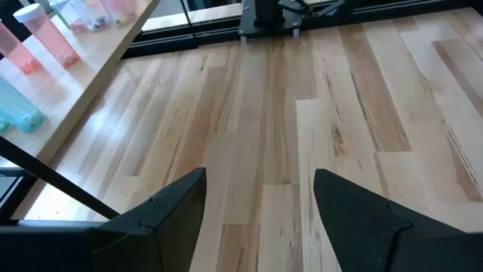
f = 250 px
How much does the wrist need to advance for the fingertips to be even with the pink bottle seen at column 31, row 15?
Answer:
7.2 in
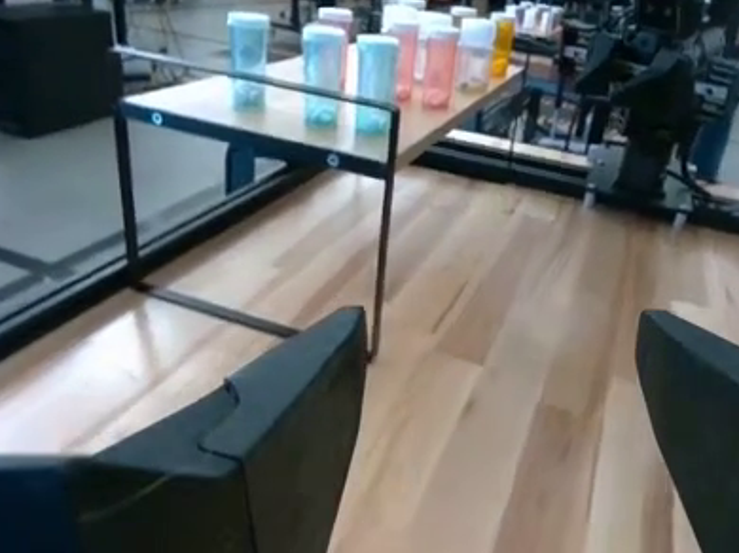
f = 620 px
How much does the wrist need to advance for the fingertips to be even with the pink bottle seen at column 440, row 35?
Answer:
15.3 in
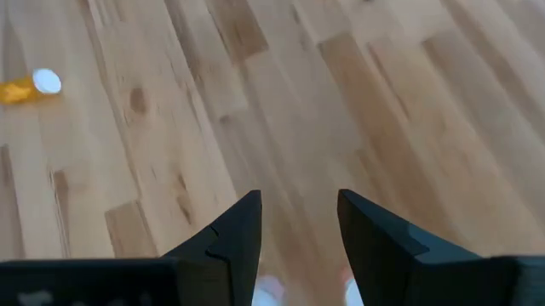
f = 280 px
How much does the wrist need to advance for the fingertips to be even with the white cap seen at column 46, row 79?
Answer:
8.2 in
